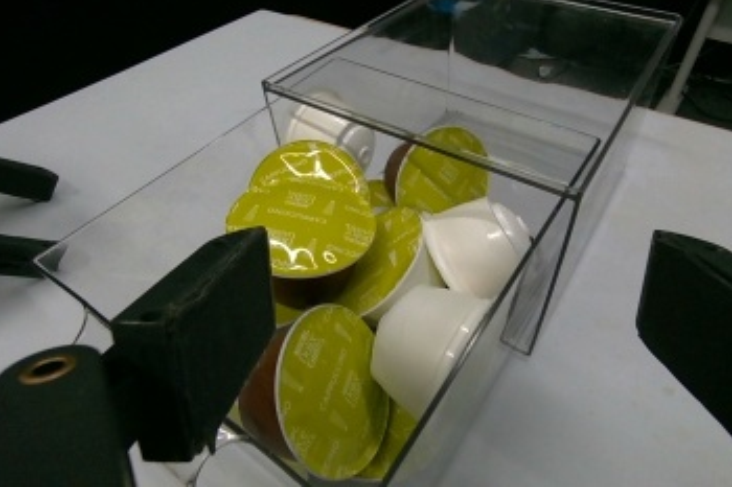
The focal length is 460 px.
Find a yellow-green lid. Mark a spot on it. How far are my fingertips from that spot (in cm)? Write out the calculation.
Where the fingertips would meet: pixel (453, 270), depth ≈ 11.2 cm
Yellow-green lid: pixel (314, 216), depth ≈ 16.7 cm
Ahead = object depth - fingertip depth = 16.7 - 11.2 = 5.5 cm
Right of the fingertips ≈ -4.6 cm
Down from the fingertips ≈ -1.6 cm
Straight-line distance = √(ahead² + right² + down²) = √(5.5² + (-4.6)² + (-1.6)²) = 7.3 cm
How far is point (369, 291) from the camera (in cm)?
16.8
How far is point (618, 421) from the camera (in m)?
0.21
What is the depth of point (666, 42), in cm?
24.2
